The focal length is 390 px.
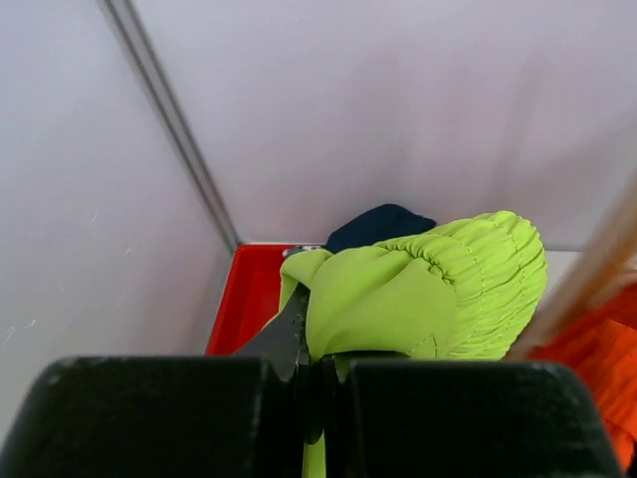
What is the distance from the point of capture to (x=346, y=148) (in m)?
0.63

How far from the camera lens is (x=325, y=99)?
568 millimetres

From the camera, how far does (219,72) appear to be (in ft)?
1.83

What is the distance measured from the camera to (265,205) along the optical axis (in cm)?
77.6

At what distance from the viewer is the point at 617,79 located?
0.48 metres

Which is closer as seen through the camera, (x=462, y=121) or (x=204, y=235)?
(x=462, y=121)

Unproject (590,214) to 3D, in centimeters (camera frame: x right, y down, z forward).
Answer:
(47.6, -4.2, 67.2)

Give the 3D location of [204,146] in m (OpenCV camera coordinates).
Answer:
(-0.199, -0.159, 0.673)

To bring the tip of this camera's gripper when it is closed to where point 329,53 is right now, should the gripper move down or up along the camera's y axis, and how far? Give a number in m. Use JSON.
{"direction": "up", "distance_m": 0.263}

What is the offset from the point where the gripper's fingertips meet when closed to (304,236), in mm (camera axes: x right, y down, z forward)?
(-32, -23, 690)

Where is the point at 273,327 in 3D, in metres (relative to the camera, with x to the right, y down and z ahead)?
(-0.011, 0.022, 0.095)

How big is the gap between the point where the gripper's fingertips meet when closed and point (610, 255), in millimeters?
251

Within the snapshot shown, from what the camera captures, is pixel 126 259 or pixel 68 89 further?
pixel 126 259

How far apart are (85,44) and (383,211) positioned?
0.50 metres

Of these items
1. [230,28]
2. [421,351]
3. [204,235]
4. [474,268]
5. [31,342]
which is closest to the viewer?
[421,351]

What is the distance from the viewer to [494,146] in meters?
0.59

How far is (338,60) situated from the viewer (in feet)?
1.70

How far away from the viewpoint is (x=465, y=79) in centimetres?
51.5

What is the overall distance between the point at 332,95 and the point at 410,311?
1.679 feet

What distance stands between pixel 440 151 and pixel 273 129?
269mm

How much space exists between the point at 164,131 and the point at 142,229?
162 millimetres

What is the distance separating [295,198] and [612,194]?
0.54 metres

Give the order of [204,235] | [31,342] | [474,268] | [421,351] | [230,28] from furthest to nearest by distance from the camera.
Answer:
[204,235] → [230,28] → [31,342] → [474,268] → [421,351]

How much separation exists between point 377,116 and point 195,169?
335 mm

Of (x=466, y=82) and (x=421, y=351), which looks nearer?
(x=421, y=351)

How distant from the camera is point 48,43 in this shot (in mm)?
405

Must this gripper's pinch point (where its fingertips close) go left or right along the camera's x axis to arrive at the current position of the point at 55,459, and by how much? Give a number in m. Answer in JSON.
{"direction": "left", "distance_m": 0.018}
